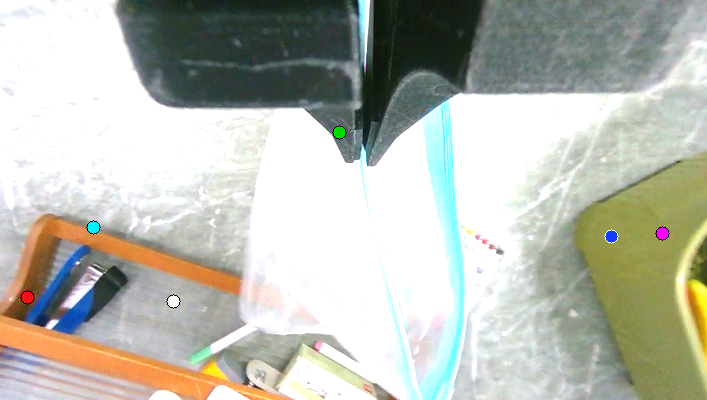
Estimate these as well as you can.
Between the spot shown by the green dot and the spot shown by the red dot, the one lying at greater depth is the spot shown by the red dot.
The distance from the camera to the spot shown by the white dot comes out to 458 millimeters.
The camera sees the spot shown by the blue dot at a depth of 427 millimeters.
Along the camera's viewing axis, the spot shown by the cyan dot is 439 millimeters out.
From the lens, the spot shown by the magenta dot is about 361 millimeters away.
